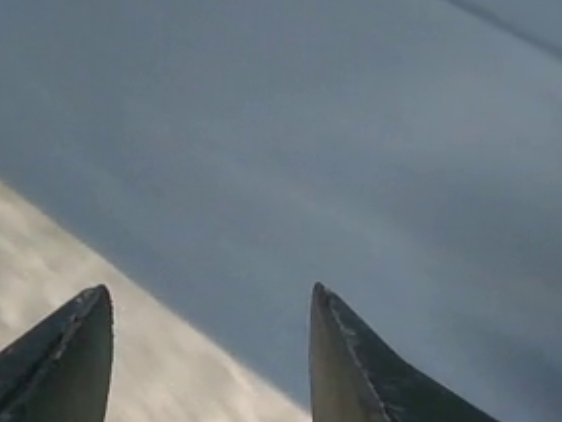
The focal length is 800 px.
Prompt: Estimate, in the real 3D scene, the distance from the spot at pixel <272, 418> to the spot at pixel <124, 96>. No need to be exact.
Response: 114 mm

Prompt: Give me the depth of the spot at pixel <447, 262>. No need to be exact.
Response: 226 mm

Prompt: What depth does the camera see the spot at pixel <124, 96> at? No need to be exact.
Response: 258 mm

